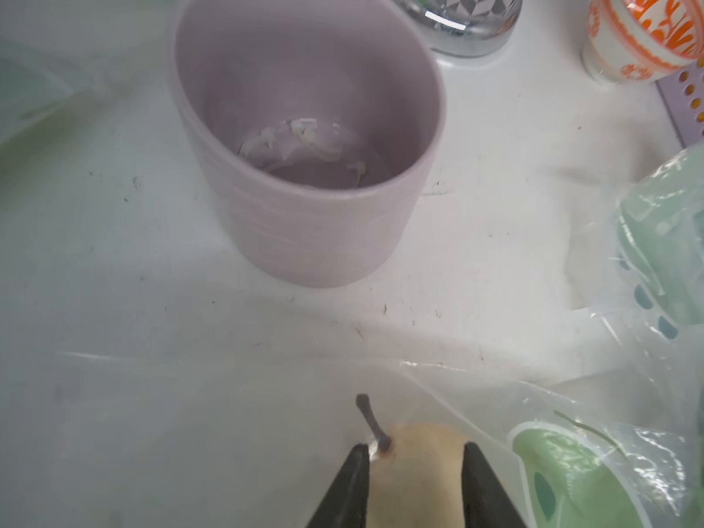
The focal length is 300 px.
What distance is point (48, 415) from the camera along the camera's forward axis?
14.4 centimetres

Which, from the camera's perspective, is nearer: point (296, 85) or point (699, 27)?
point (296, 85)

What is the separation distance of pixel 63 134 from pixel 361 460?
20.4 centimetres

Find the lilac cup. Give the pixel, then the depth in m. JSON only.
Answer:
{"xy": [318, 238], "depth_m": 0.113}

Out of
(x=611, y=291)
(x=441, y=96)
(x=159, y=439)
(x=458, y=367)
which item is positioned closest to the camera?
(x=441, y=96)

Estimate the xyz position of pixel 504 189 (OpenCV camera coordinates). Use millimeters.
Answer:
(115, -52, 208)

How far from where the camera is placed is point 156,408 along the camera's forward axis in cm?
14.8

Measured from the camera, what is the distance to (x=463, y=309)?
17.9 centimetres

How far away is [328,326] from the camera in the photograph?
167mm

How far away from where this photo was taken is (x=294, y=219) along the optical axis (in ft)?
0.34

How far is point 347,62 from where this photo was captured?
14.0 centimetres

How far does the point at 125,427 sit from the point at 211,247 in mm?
84

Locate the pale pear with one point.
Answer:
(414, 480)

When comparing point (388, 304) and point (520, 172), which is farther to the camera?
point (520, 172)

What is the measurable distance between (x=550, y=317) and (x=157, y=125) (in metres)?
0.26

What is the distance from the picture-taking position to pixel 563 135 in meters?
0.23

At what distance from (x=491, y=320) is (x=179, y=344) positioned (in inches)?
6.88

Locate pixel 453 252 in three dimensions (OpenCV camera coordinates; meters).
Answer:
(0.069, -0.006, 0.188)

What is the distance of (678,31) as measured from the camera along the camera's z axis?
228mm
